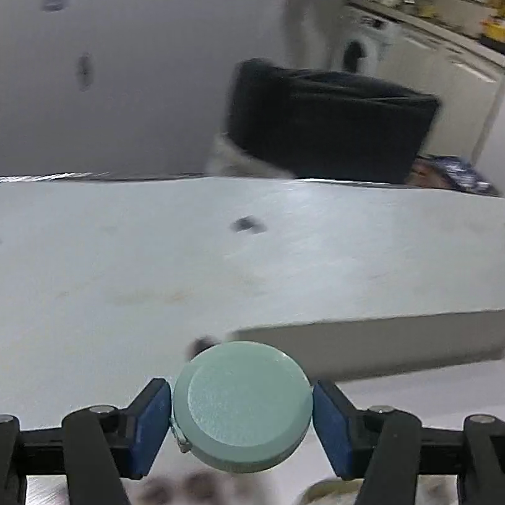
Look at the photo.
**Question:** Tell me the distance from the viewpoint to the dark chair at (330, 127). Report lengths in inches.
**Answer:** 26.6

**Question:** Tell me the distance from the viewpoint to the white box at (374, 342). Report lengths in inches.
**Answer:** 12.4

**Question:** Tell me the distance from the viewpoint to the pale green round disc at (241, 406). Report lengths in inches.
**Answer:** 5.1

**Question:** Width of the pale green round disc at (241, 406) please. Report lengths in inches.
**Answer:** 1.6

